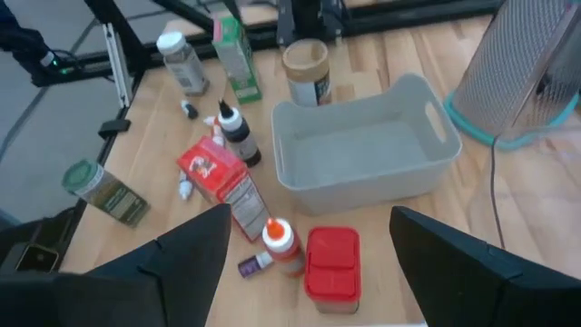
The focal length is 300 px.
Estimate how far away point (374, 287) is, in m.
0.315
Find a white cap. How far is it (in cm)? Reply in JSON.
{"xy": [170, 44], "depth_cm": 47.3}
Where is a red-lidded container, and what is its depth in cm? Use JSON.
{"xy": [333, 266], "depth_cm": 25.6}
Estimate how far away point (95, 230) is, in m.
0.428
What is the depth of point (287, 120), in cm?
40.5
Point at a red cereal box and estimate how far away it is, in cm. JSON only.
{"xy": [216, 172], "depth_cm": 28.6}
